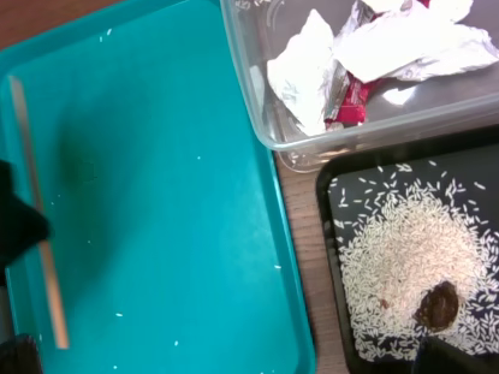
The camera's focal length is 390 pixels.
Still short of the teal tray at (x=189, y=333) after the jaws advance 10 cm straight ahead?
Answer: Yep
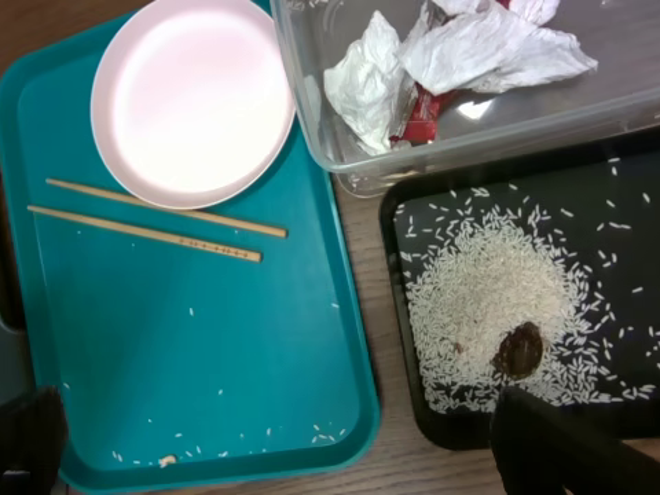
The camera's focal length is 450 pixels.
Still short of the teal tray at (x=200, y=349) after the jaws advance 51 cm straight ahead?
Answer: Nope
